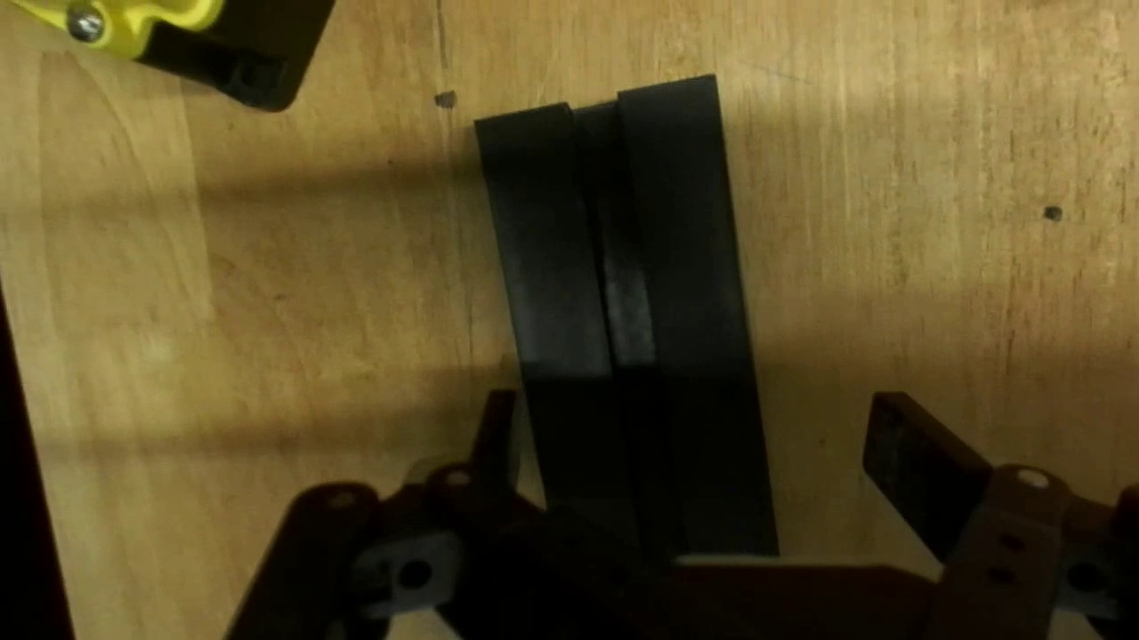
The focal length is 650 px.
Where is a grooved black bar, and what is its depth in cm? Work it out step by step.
Position in the image: (528, 145)
Opposite edges: (516, 339), (605, 322)
Apparent size = sqrt((605 - 516)**2 + (339 - 322)**2) = 91 px
Actual size ~ 2.5 cm
Depth = focal length * actual size / apparent size = 650 * 2.5 / 91 = 17.9 cm
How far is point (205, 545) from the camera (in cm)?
21.5
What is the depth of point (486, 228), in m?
0.19
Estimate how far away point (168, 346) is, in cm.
20.6
